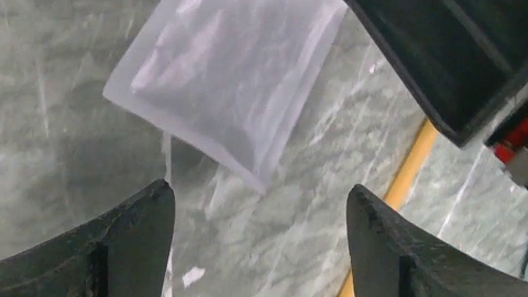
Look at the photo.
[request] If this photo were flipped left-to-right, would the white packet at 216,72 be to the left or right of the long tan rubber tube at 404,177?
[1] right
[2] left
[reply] [1] right
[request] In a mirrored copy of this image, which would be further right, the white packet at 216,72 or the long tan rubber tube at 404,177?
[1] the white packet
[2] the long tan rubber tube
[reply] [1] the white packet
